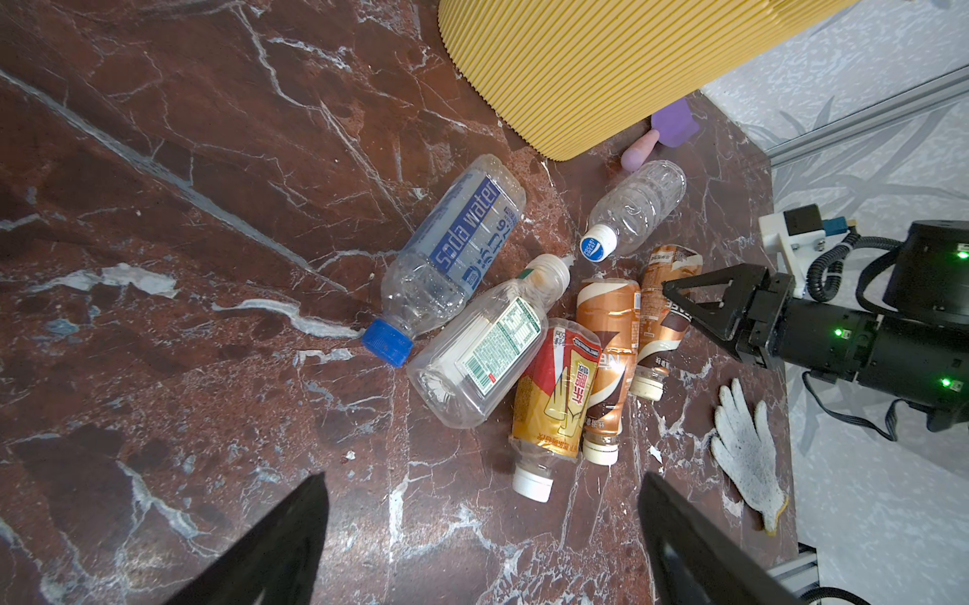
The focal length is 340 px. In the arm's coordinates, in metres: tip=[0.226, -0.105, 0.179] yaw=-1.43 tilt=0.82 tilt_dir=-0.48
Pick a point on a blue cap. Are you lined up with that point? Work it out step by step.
Blue cap: pixel (385, 341)
Going straight down, the gripper lands at: (348, 419)
Offset right in the image ≈ 0.012 m
Offset up in the image ≈ 0.049 m
Image right, in the arm's axes = (cos(yaw), sin(yaw)) = (cos(-1.43), sin(-1.43)) = (0.140, -0.990)
Image up, in the arm's axes = (-sin(yaw), cos(yaw)) = (0.990, 0.140)
Move = offset right × image right + offset up × image up = 0.012 × (0.140, -0.990) + 0.049 × (0.990, 0.140) = (0.050, -0.005) m
New position = tip + move = (0.226, -0.105) + (0.050, -0.005) = (0.276, -0.110) m
Length of the move = √(0.050² + (-0.005)²) = 0.050 m
Lined up (within 0.02 m)? 0.050 ≥ 0.02, so no
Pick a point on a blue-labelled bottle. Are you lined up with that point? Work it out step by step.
Blue-labelled bottle: pixel (432, 278)
Going straight down, the gripper lands at: (348, 419)
Offset right in the image ≈ 0.037 m
Offset up in the image ≈ 0.088 m
Image right, in the arm's axes = (cos(yaw), sin(yaw)) = (cos(-1.43), sin(-1.43)) = (0.140, -0.990)
Image up, in the arm's axes = (-sin(yaw), cos(yaw)) = (0.990, 0.140)
Move = offset right × image right + offset up × image up = 0.037 × (0.140, -0.990) + 0.088 × (0.990, 0.140) = (0.092, -0.024) m
New position = tip + move = (0.226, -0.105) + (0.092, -0.024) = (0.318, -0.129) m
Length of the move = √(0.092² + (-0.024)²) = 0.095 m
Lined up (within 0.02 m)? 0.095 ≥ 0.02, so no
